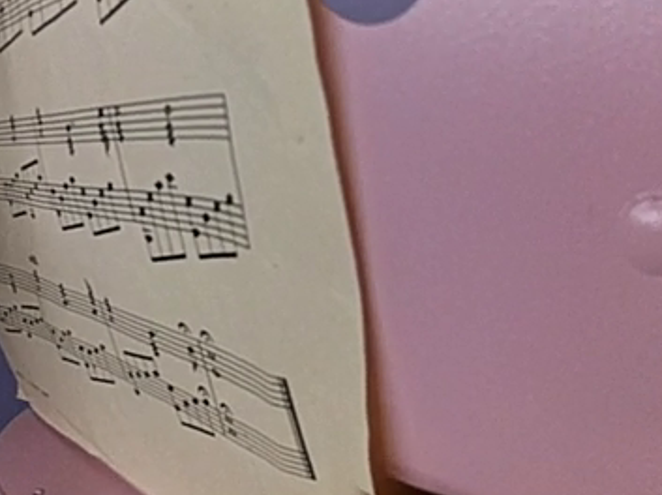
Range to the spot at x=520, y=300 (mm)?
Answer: about 68 millimetres
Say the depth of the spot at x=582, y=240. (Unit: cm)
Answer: about 6.1 centimetres
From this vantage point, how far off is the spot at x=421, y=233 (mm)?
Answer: about 74 millimetres
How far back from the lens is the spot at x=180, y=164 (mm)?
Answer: about 101 millimetres
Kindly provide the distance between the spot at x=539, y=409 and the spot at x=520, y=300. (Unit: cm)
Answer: about 1.5 centimetres
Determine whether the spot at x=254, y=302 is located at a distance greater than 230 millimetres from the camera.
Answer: no
